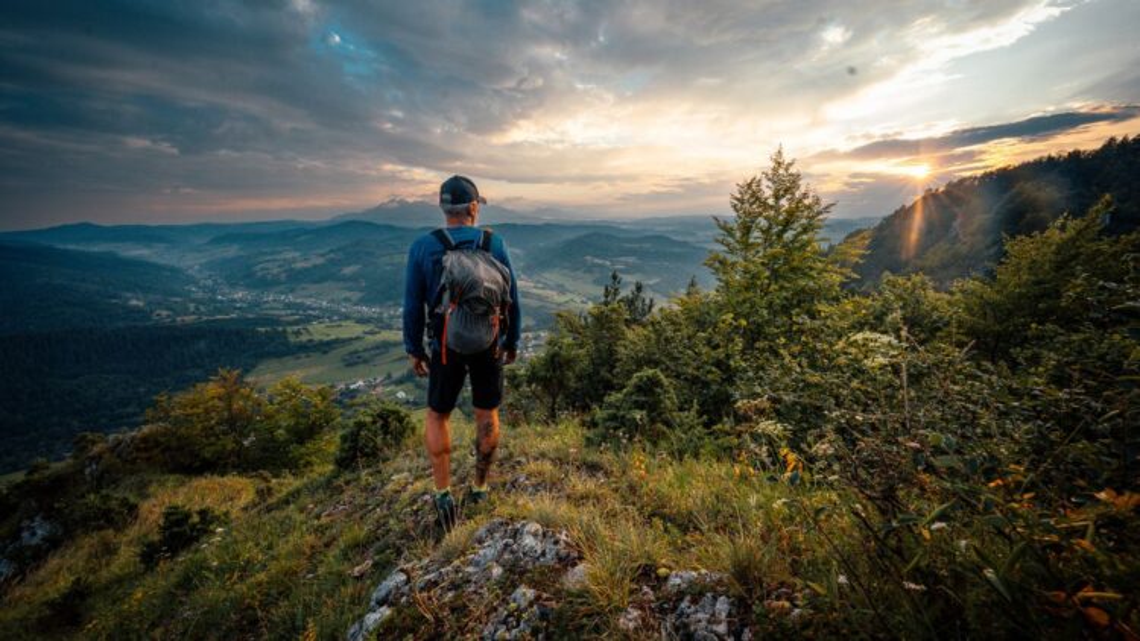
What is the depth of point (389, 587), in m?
3.316
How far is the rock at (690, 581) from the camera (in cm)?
250.2
